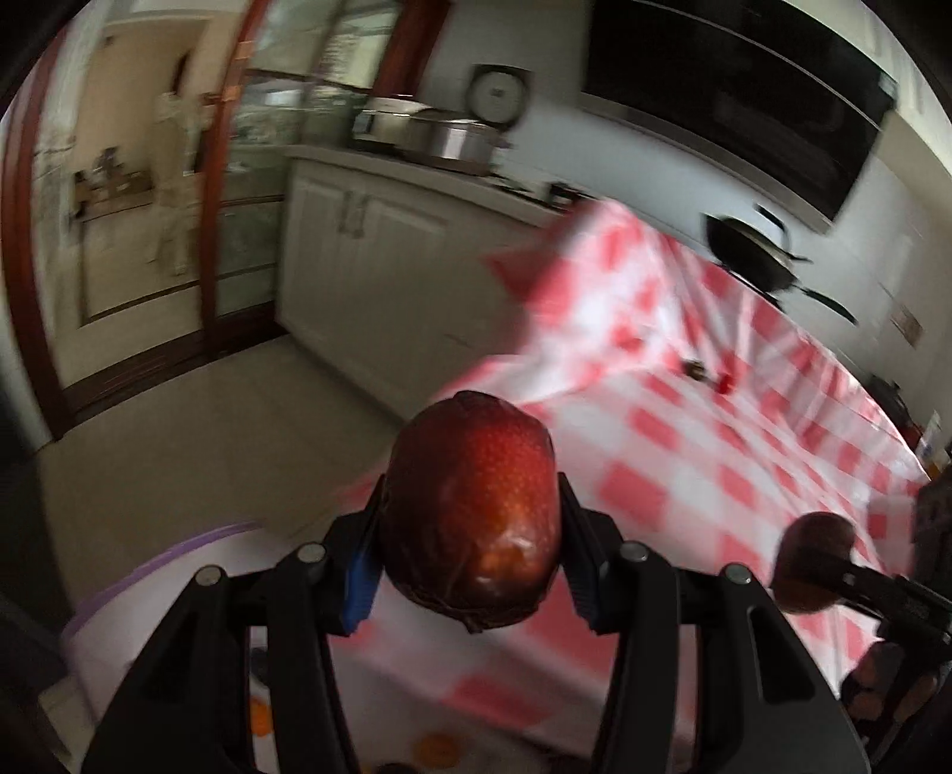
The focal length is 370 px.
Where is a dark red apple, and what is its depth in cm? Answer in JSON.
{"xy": [470, 517], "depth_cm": 7.7}
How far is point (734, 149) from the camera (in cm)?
69.0
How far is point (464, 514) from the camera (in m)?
0.08
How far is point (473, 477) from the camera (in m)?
0.08
